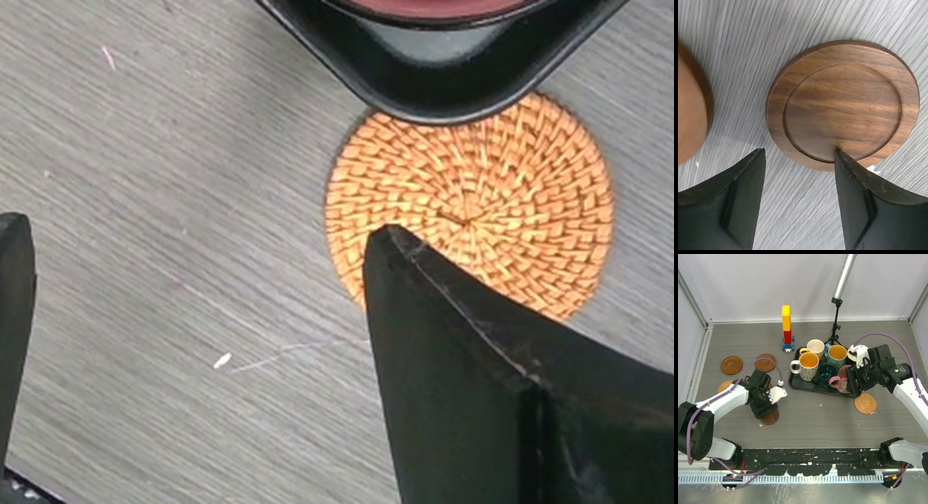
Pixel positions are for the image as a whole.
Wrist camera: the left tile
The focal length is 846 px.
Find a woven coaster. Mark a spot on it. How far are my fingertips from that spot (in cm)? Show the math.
Where the fingertips would meet: at (196, 237), depth ~ 14.9 cm
Woven coaster: at (470, 203), depth ~ 29.1 cm
Ahead = object depth - fingertip depth = 29.1 - 14.9 = 14.2 cm
Right of the fingertips ~ 9.2 cm
Down from the fingertips ~ 0.6 cm
Distance = sqrt(ahead**2 + right**2 + down**2) = sqrt(14.2**2 + 9.2**2 + 0.6**2) = 16.9 cm
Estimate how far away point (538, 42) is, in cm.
26.5
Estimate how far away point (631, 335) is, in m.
0.300
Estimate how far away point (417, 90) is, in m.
0.277
